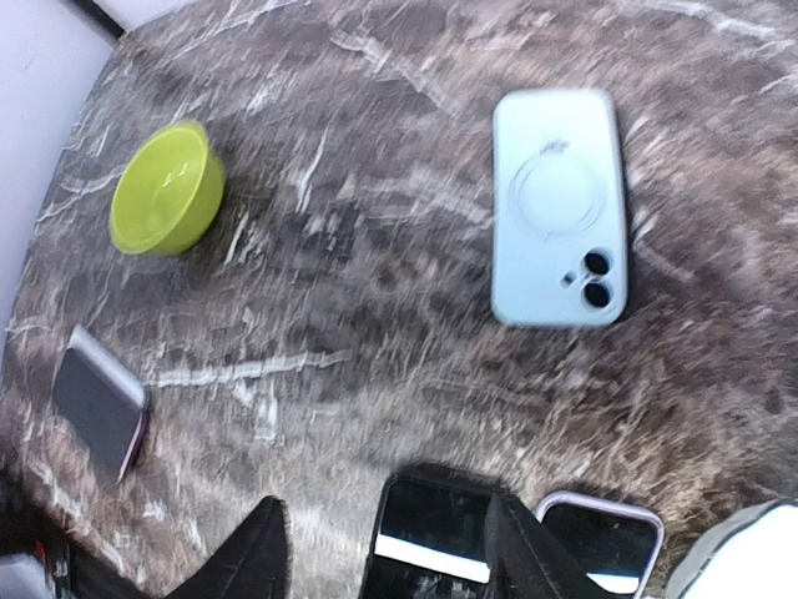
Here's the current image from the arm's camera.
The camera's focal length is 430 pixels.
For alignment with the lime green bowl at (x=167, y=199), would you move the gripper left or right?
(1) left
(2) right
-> 1
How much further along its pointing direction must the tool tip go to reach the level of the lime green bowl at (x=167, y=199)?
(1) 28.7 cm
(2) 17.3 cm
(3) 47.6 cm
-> 1
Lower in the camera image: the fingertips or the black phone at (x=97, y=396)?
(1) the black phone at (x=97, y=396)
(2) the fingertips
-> 2
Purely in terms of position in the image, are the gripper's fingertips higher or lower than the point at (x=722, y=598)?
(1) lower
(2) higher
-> 2
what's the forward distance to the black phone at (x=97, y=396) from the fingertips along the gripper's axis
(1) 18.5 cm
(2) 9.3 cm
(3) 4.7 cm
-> 1
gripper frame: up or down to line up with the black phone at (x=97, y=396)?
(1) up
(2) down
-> 2
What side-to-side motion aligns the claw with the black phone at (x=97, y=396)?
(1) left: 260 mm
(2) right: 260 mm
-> 1
